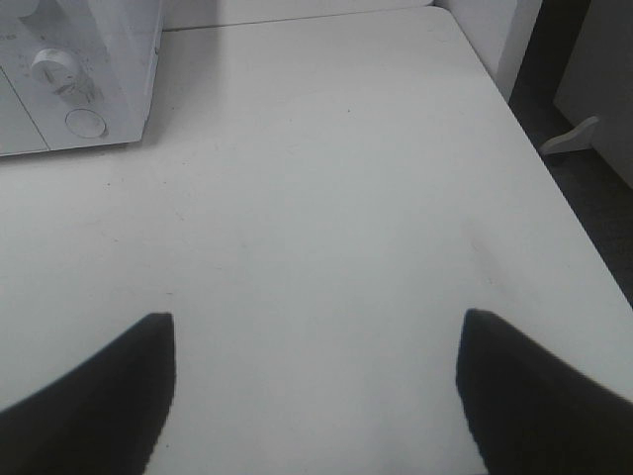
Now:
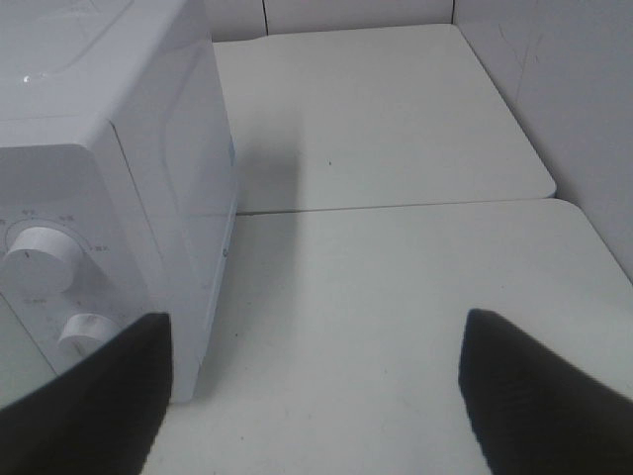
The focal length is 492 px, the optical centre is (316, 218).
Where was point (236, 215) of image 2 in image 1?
[164, 28]
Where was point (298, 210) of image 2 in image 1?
[219, 25]
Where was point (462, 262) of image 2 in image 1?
[354, 53]
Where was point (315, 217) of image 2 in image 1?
[234, 28]
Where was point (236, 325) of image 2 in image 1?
[172, 102]
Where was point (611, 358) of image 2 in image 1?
[455, 102]
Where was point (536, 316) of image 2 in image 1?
[406, 81]
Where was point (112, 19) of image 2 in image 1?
out of view
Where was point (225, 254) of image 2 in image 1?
[157, 53]
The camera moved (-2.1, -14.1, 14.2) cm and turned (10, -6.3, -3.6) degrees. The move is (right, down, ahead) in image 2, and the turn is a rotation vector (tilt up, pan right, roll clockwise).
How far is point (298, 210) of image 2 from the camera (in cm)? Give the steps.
Same point in image 1: (219, 25)
Lens distortion: small
Without the rotation = (219, 25) rotated by (-10, 6.3, 3.6) degrees = (287, 117)
Shift in y = 117 - 210 = -93 px
Pixels from centre = 117 - 218 = -101 px
Depth = (focal length * move down - pixels from centre * move ahead) / shift = (492 * (-14.1) - (-101) * 14.2) / (-93) = (-6937.2 - (-1434.2)) / (-93) = -5503 / (-93) = 59.2 cm
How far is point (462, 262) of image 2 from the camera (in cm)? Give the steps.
Same point in image 1: (354, 53)
Lens distortion: small
Without the rotation = (354, 53) rotated by (-10, 6.3, 3.6) degrees = (414, 147)
Shift in y = 147 - 262 = -115 px
Pixels from centre = 147 - 218 = -71 px
Depth = (focal length * move down - pixels from centre * move ahead) / shift = (492 * (-14.1) - (-71) * 14.2) / (-115) = (-6937.2 - (-1008.2)) / (-115) = -5929 / (-115) = 51.6 cm
